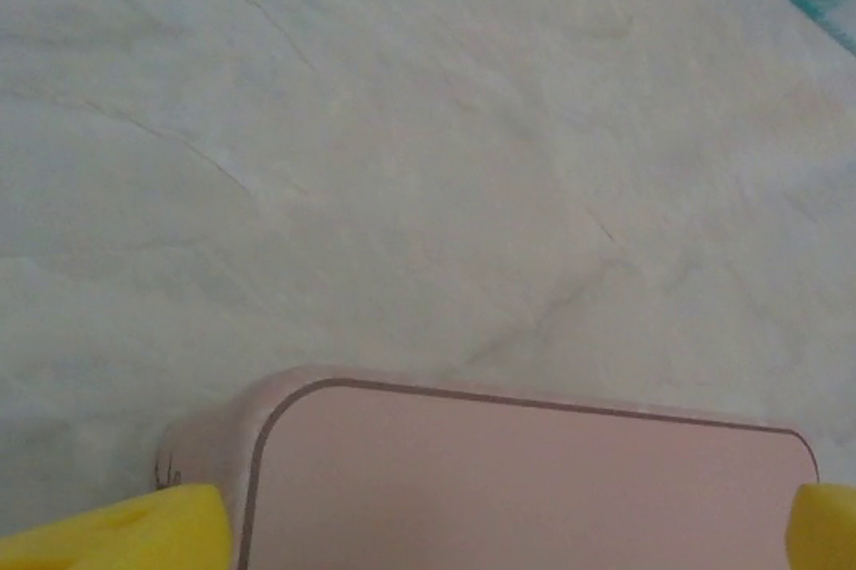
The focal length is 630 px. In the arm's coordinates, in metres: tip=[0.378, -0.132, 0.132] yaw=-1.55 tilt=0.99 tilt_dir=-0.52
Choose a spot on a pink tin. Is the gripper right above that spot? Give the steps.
Pink tin: at (527, 534)
Where the gripper would land: (409, 516)
Offset right in the image ≈ 0.027 m
Offset up in the image ≈ -0.004 m
Image right, in the arm's axes = (cos(yaw), sin(yaw)) = (cos(-1.55), sin(-1.55)) = (0.021, -1.000)
Image up, in the arm's axes = (-sin(yaw), cos(yaw)) = (1.000, 0.021)
Move = offset right × image right + offset up × image up = 0.027 × (0.021, -1.000) + (-0.004) × (1.000, 0.021) = (-0.003, -0.027) m
Goal = tip + move = (0.378, -0.132) + (-0.003, -0.027) = (0.375, -0.159) m
Length of the move = √((-0.003)² + (-0.027)²) = 0.027 m
Lined up (within 0.02 m)? 0.027 ≥ 0.02, so no
